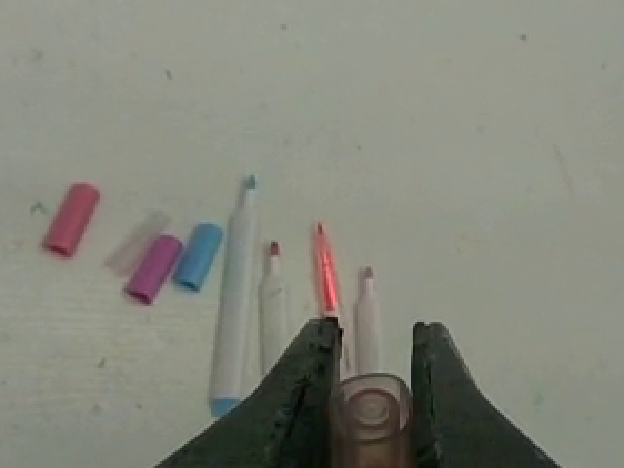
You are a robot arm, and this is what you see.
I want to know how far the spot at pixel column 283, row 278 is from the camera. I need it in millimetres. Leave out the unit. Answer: 420
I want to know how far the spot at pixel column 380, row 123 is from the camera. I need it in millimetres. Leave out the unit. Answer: 477
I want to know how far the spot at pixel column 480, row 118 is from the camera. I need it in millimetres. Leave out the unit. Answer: 516
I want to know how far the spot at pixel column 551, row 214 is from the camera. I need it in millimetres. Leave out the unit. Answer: 529
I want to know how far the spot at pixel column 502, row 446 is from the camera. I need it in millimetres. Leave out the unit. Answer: 93
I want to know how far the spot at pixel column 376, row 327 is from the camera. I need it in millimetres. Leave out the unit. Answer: 439
